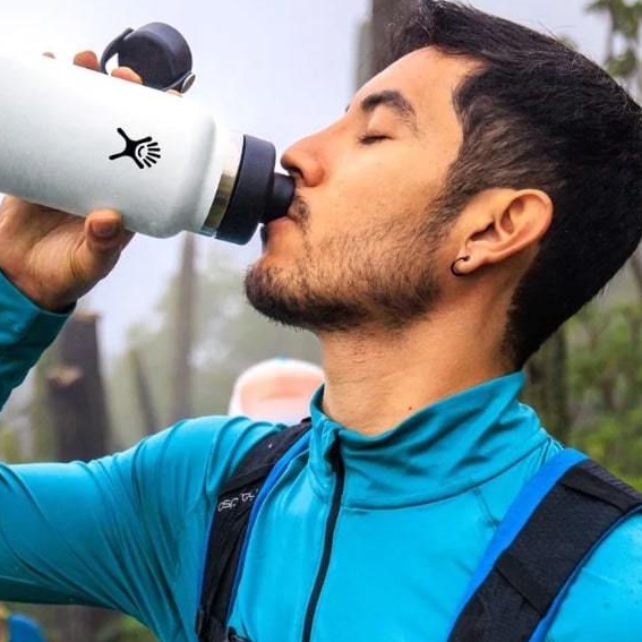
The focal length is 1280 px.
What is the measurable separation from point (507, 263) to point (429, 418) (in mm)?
314

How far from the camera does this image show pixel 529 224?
1.94m

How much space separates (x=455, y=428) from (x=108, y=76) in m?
0.72

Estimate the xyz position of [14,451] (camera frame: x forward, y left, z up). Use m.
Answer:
(12.08, 2.93, -1.24)

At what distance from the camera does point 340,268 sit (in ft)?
6.14

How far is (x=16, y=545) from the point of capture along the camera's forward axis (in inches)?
79.6

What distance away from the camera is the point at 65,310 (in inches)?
78.1

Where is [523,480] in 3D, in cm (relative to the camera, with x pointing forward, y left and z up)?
(179, -28, -22)

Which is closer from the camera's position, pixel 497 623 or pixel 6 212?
pixel 497 623

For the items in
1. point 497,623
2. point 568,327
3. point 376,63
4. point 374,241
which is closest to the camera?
point 497,623

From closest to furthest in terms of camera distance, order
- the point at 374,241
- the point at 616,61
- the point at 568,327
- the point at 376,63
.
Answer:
the point at 374,241, the point at 376,63, the point at 616,61, the point at 568,327

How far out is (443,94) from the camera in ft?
6.57

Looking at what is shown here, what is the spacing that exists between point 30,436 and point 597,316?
7.92 metres

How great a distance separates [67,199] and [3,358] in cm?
27

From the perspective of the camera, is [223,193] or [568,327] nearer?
[223,193]

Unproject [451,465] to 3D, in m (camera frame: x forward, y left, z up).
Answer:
(1.81, -0.18, -0.21)

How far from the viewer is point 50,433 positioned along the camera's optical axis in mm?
10019

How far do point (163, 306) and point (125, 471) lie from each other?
2293 cm

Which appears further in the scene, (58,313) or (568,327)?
(568,327)

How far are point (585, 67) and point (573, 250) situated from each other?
0.97 ft

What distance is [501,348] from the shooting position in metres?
2.01

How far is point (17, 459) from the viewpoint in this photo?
12188mm

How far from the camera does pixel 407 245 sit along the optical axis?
189cm
